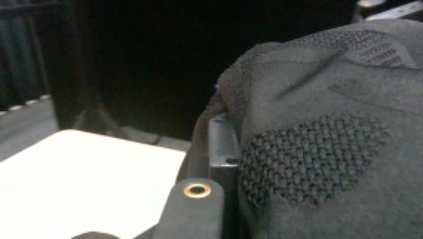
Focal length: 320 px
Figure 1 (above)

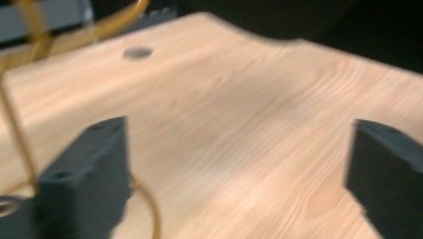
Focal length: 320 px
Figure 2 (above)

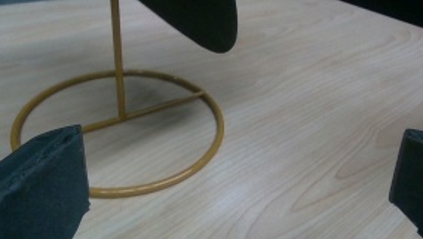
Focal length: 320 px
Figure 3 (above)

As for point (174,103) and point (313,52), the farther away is point (313,52).
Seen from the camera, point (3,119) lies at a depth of 0.248 metres.
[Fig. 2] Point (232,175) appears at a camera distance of 0.315 metres.
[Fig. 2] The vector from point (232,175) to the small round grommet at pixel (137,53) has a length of 0.330 metres.
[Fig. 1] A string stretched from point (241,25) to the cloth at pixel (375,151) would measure 1.113 metres.
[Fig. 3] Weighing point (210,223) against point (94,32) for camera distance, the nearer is point (210,223).
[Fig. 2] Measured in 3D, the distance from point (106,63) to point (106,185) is 0.482 metres.
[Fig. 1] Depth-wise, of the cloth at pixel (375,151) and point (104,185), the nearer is the cloth at pixel (375,151).
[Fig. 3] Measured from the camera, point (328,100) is 0.315 metres away.
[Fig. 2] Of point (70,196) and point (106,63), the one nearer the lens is point (70,196).
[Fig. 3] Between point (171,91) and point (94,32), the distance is 0.172 metres.
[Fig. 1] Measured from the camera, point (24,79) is 2.331 metres away.
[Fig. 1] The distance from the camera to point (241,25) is 1.127 metres.
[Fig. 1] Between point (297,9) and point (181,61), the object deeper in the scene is point (181,61).
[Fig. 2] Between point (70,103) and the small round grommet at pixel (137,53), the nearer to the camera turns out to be point (70,103).
